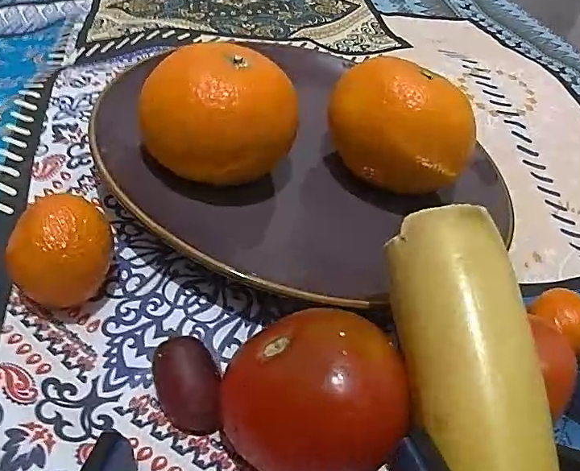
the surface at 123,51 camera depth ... 11.3 in.
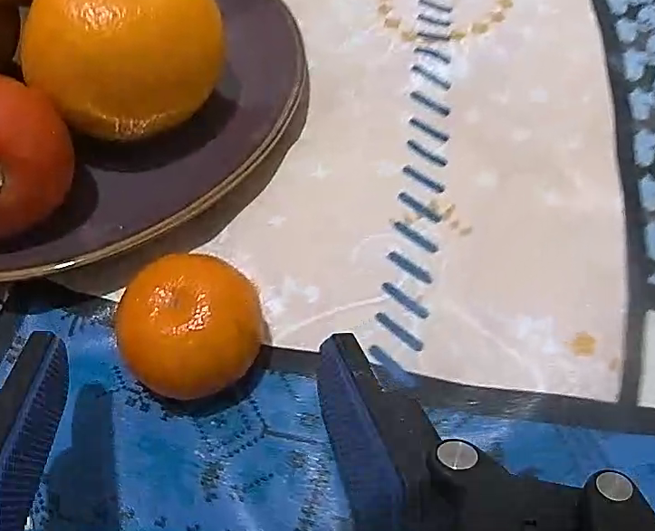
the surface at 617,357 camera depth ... 5.4 in.
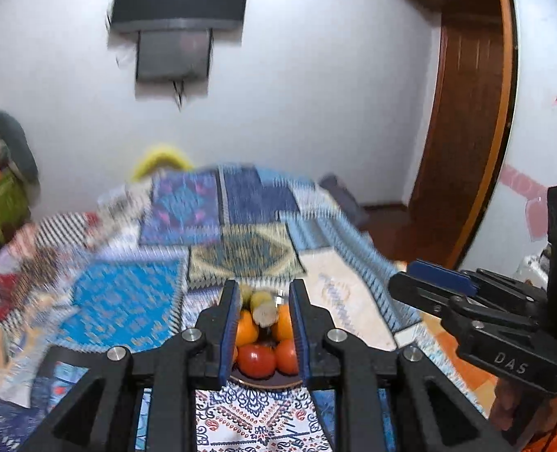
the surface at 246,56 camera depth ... 47.0 in.
